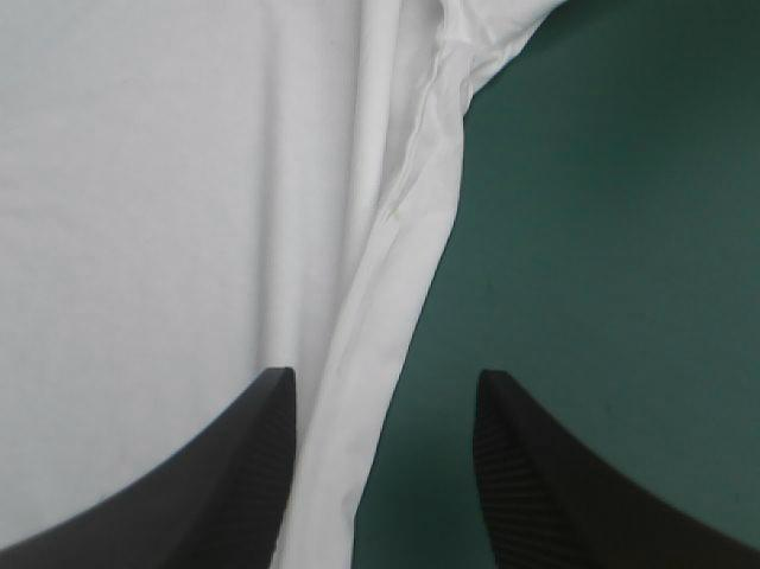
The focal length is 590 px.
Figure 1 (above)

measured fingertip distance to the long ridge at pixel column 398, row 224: 187 millimeters
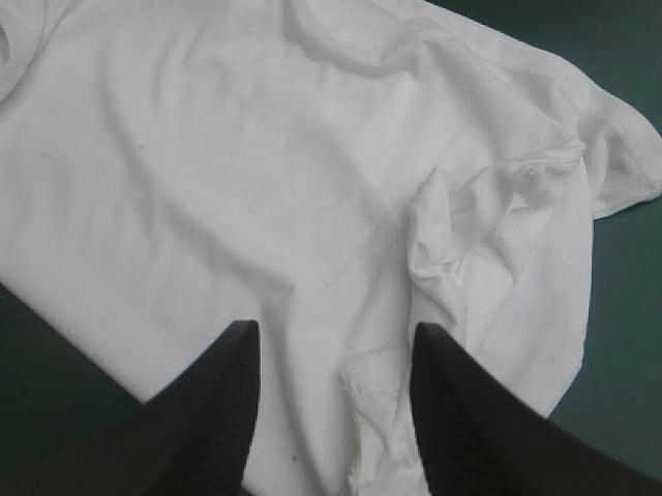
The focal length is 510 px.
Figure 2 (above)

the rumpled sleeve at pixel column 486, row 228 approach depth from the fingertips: 180 millimeters
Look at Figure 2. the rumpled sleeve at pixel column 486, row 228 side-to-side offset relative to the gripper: 91 millimeters right
